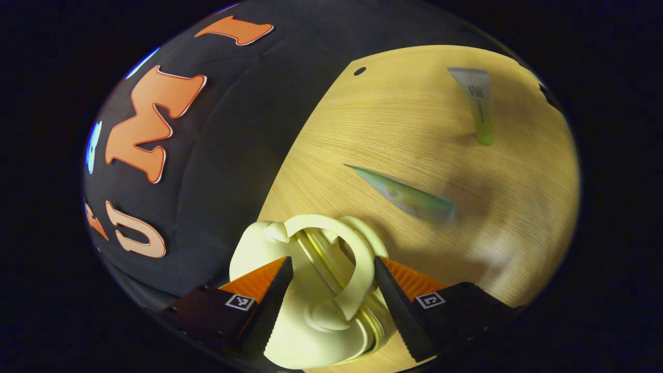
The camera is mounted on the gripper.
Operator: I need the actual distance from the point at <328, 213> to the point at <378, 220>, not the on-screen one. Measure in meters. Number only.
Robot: 0.111
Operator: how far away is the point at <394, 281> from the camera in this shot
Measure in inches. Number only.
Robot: 3.8
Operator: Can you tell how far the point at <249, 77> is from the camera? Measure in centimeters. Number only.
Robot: 33.1
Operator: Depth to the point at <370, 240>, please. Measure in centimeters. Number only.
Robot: 15.3
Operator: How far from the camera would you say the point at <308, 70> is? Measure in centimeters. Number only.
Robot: 42.5
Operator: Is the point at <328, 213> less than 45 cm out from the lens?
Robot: yes
